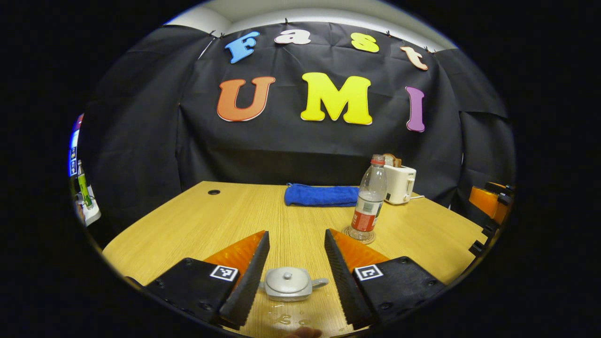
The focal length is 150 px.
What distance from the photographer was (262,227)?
0.350 metres

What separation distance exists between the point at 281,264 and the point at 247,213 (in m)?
0.230

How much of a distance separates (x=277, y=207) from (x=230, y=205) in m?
0.160

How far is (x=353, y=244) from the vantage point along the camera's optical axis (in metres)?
0.106

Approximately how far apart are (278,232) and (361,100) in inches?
27.47

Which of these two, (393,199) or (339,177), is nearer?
(393,199)

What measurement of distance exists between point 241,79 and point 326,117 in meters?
0.506

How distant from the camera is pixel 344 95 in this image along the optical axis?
0.594 metres

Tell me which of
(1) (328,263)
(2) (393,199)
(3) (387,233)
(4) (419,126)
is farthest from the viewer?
(4) (419,126)

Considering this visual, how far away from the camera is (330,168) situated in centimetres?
66.9

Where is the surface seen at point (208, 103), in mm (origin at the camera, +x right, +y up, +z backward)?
(-475, 405, -616)

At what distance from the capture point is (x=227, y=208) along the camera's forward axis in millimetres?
426

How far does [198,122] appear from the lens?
24.47 inches

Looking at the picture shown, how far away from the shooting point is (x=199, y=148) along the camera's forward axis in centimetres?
66.1

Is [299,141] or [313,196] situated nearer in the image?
[313,196]

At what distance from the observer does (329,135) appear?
2.089ft

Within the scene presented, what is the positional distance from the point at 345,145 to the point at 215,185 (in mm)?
625

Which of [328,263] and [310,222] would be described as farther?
[310,222]

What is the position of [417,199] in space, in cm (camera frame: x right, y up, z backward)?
(54.4, -14.9, -51.6)

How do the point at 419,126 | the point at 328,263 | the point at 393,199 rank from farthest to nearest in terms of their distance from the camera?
the point at 419,126, the point at 393,199, the point at 328,263

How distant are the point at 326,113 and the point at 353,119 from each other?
0.421ft

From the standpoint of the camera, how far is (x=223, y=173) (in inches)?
26.94

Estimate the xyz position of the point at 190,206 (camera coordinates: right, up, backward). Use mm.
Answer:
(-354, -133, -387)
